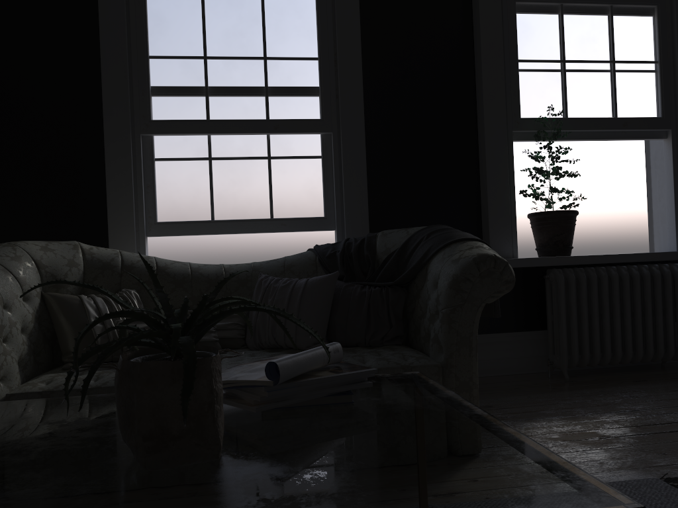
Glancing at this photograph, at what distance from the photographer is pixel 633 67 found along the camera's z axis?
4734 millimetres

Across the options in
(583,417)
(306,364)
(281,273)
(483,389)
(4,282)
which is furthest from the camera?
(483,389)

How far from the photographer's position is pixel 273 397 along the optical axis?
136 centimetres

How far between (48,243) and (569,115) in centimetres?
387

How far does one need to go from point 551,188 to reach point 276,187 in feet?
6.61

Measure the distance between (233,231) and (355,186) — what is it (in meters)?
0.95

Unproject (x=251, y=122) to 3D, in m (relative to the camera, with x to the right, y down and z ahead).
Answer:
(-0.63, -1.04, 4.24)

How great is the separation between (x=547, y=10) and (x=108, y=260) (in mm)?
3775

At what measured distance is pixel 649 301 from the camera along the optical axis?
173 inches

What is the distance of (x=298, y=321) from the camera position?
1.10m

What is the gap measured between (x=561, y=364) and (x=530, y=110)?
1963 mm

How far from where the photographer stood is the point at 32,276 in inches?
122

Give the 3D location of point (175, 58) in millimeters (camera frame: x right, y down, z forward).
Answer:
(-1165, -1480, 4190)

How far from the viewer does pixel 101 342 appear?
3.07 m

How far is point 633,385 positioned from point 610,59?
2.57 m

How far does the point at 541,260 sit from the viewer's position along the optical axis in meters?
4.37

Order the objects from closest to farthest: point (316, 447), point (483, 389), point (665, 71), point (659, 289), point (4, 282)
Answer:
point (316, 447) < point (4, 282) < point (483, 389) < point (659, 289) < point (665, 71)

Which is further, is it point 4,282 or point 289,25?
point 289,25

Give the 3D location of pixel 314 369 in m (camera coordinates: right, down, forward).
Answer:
(-0.06, 0.27, 1.54)

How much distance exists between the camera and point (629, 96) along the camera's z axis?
15.5 ft

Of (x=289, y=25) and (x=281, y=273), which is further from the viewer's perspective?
(x=289, y=25)

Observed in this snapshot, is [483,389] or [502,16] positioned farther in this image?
[502,16]

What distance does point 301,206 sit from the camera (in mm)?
4375
